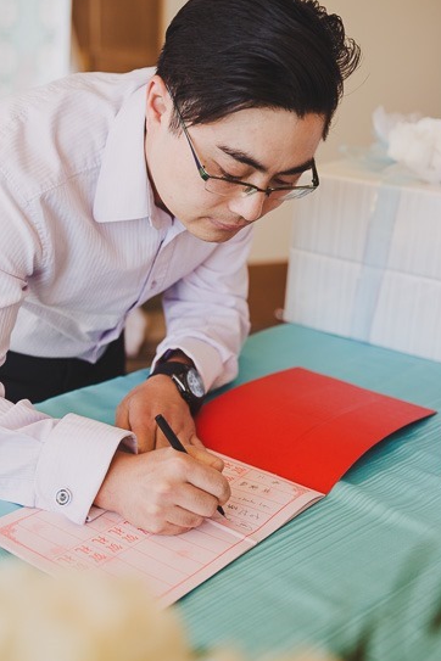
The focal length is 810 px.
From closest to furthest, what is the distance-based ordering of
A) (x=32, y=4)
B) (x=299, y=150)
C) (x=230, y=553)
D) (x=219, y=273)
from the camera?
(x=230, y=553)
(x=299, y=150)
(x=219, y=273)
(x=32, y=4)

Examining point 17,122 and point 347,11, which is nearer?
point 17,122

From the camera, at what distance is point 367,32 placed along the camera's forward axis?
4.03 metres

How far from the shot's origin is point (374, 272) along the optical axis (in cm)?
159

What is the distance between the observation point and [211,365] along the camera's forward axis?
1304 mm

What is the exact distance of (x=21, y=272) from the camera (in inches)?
43.7

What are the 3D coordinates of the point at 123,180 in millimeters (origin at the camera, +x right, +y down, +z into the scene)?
(-140, -217, 1176)

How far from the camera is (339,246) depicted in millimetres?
1626

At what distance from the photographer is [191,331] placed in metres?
1.41

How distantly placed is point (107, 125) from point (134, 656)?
3.36ft

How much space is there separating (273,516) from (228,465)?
0.47ft

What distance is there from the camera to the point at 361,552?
879 millimetres

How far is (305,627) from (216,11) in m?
0.72

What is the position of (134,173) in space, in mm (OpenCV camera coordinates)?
(-124, -227, 1172)

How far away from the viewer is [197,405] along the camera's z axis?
1229 millimetres

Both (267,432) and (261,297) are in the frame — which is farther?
(261,297)

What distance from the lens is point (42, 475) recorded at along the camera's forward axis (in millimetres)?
921

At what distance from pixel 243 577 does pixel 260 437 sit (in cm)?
34

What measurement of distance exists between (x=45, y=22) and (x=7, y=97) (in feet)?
8.16

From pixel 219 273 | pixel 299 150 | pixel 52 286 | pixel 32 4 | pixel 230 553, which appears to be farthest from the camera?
pixel 32 4

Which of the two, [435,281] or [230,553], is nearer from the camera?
[230,553]

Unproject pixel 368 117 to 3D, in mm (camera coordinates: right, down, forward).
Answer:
(760, -1095, 4202)

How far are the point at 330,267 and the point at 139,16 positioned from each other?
261 centimetres
